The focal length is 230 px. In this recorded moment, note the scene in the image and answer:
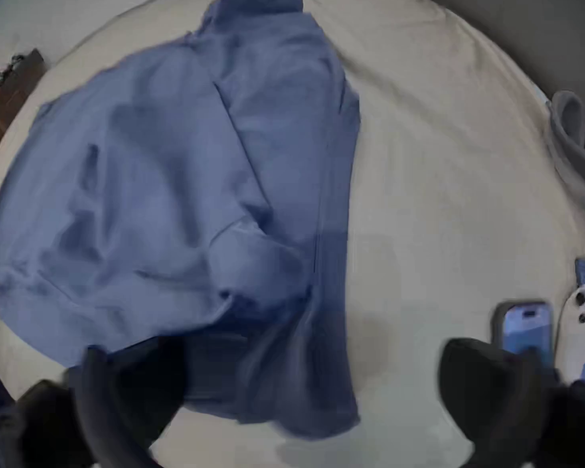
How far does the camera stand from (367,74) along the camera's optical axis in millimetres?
180

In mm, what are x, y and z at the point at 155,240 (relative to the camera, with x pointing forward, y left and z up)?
(123, 84, -4)

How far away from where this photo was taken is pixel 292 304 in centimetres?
11.2

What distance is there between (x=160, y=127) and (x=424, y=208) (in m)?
0.206

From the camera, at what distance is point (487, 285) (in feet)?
0.381

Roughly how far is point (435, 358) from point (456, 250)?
72 millimetres

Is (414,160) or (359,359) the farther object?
(414,160)

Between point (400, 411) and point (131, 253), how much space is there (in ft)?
0.627

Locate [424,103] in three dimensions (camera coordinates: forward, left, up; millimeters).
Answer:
(166, -121, 123)

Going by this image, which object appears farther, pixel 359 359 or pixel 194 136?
pixel 194 136

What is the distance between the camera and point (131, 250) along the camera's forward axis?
122 mm

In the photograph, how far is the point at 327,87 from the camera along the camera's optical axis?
0.156m

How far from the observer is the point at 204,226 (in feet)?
0.411

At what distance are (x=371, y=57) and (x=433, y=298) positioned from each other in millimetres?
251

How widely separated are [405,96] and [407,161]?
82mm

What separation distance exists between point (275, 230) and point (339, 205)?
40mm

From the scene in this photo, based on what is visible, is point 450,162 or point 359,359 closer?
point 359,359

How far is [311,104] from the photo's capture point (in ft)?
0.496

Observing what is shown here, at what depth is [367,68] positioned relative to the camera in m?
0.183

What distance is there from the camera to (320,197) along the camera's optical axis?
0.130 m

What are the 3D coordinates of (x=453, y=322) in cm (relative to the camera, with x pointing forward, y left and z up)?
(11.1, -10.0, -5.7)
